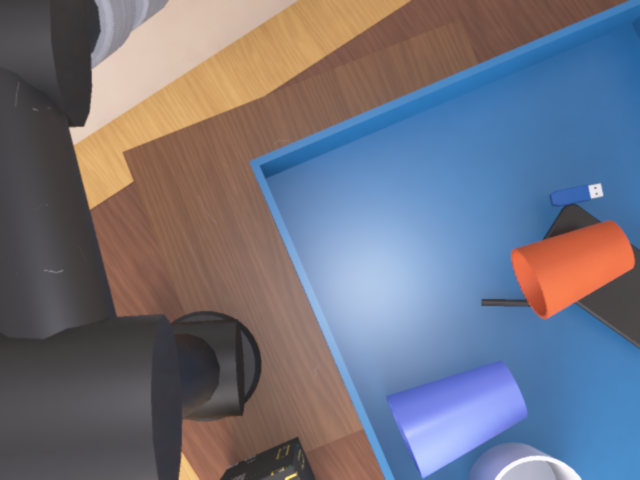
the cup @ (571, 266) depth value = 77 centimeters
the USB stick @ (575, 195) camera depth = 83 centimeters
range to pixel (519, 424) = 85 centimeters
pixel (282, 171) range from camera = 88 centimeters
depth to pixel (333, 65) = 89 centimeters
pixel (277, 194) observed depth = 87 centimeters
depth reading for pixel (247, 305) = 87 centimeters
